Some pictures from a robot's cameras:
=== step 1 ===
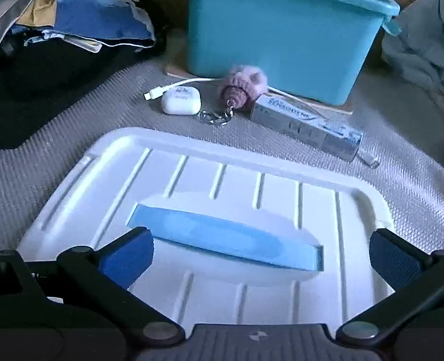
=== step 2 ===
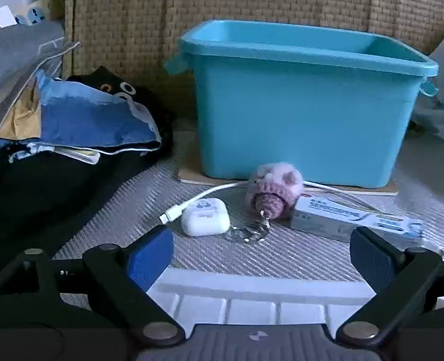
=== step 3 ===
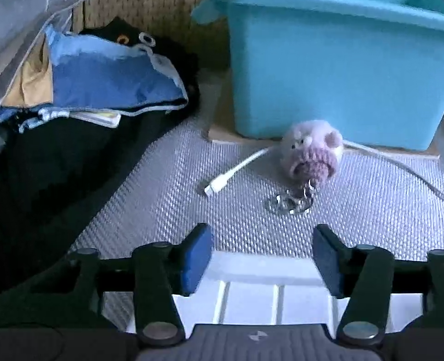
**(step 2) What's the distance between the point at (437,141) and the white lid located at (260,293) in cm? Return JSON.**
{"value_cm": 39}

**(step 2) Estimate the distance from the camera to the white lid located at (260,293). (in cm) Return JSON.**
{"value_cm": 22}

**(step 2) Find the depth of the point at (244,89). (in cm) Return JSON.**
{"value_cm": 32}

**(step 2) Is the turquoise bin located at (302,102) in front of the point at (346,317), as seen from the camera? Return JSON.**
{"value": false}

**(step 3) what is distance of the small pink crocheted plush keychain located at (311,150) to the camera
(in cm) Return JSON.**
{"value_cm": 27}

